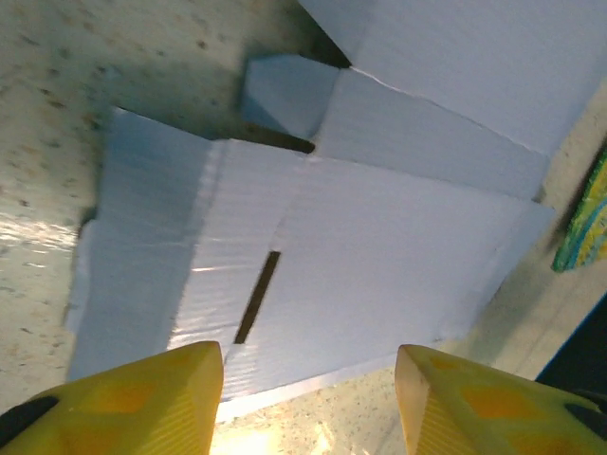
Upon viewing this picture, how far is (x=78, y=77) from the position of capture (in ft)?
0.326

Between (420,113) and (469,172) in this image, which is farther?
(469,172)

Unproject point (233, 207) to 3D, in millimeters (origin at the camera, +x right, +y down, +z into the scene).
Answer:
(-24, -7, 126)

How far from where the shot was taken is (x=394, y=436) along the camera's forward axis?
15.24 inches

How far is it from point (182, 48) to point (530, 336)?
0.541 metres

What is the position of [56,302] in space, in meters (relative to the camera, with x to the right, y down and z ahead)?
(-0.086, 0.026, 0.127)

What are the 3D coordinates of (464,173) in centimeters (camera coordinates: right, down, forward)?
(8.9, -2.9, 20.4)

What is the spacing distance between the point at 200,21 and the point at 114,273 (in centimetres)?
8.8

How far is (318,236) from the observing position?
15.7 cm

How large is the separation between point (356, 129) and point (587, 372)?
30.18 inches

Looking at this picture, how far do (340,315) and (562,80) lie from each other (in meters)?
0.198

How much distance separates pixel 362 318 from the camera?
0.222 metres

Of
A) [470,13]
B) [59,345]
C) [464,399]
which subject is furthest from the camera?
[470,13]

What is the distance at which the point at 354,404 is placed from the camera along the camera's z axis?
29.5 cm

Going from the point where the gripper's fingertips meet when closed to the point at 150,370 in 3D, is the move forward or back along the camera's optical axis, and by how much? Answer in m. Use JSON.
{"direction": "back", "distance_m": 0.019}

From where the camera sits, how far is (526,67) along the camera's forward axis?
0.199 metres

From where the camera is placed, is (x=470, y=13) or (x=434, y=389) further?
(x=470, y=13)

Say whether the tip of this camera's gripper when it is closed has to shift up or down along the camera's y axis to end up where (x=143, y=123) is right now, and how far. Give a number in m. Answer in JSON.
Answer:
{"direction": "up", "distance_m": 0.064}

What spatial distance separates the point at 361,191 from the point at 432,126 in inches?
1.93

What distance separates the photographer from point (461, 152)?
0.194m

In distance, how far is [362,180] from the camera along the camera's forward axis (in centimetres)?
15.6

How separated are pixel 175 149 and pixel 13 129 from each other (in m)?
0.041

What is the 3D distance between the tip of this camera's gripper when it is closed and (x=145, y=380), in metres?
0.039

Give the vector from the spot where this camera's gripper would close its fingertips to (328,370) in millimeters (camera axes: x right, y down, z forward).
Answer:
(15, 57, 143)

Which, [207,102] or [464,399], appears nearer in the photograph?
[464,399]

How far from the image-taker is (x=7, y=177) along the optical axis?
102mm

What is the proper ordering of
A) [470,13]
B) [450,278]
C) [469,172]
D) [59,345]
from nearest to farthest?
[59,345], [470,13], [469,172], [450,278]
